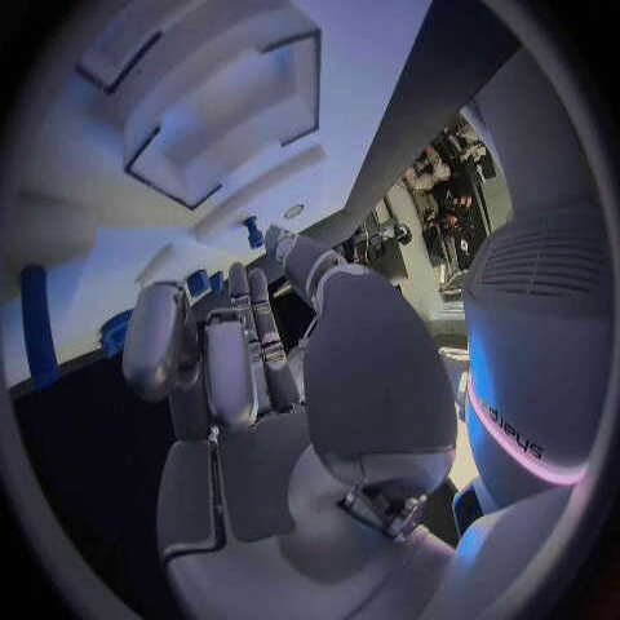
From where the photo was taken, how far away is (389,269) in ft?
4.636

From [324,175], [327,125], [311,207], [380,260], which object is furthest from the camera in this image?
[380,260]

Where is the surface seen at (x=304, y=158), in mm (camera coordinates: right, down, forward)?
(-2, -86, 105)

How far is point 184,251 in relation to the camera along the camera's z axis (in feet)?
0.399

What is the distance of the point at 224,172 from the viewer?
0.062m

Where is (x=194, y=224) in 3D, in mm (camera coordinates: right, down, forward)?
(-80, -49, 103)

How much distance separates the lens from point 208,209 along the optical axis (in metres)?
0.101

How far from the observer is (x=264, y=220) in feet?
0.513

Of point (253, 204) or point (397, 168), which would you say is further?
point (397, 168)

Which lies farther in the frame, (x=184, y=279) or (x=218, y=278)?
(x=218, y=278)

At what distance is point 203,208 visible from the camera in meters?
0.096

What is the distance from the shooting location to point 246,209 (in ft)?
0.402

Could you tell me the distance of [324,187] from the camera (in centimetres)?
16.7

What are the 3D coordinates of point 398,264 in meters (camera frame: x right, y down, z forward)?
(0.830, -0.332, 1.416)

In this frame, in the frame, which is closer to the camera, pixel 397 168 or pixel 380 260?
pixel 397 168

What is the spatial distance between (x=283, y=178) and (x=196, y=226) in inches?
2.76

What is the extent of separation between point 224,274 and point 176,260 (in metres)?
0.100

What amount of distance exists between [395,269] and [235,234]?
155.0 cm

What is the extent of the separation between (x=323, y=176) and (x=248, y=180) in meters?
0.079

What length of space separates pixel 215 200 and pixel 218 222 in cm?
2.3

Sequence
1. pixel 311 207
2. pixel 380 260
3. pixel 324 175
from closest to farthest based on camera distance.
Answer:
pixel 324 175
pixel 311 207
pixel 380 260

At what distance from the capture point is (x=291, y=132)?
61 millimetres

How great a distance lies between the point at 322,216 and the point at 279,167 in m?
0.161
